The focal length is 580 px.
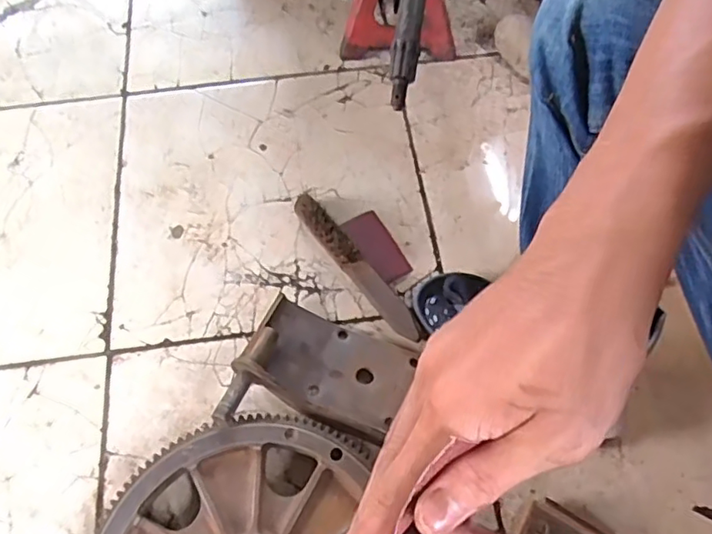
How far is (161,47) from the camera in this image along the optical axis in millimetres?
886

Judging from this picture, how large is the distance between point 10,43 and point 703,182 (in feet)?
3.24

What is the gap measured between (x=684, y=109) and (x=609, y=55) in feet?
0.35

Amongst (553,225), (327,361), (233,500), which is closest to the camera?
(553,225)

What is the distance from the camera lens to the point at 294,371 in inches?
25.21

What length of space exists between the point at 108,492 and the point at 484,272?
487 mm

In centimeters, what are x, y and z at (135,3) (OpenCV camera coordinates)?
(-35.2, -42.2, 93.3)

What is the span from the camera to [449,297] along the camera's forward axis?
669 millimetres

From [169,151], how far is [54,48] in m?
0.27

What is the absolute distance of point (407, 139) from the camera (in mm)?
818

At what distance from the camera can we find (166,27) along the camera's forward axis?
0.91 metres

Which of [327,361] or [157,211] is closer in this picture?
[327,361]

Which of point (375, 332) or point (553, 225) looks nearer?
point (553, 225)

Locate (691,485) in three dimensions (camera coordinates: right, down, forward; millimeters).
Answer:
(350, 228, 607)

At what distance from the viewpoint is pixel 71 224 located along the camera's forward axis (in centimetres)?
75.4

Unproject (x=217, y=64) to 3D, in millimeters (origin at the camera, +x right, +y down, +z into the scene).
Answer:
(-208, -305, 875)

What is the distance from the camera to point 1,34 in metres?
0.90

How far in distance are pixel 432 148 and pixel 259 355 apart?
0.39 meters

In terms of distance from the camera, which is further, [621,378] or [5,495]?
[5,495]

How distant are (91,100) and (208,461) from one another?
0.56m

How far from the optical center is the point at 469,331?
8.97 inches

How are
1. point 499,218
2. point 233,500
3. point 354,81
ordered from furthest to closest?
1. point 354,81
2. point 499,218
3. point 233,500

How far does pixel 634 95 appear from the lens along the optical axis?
24.0 cm
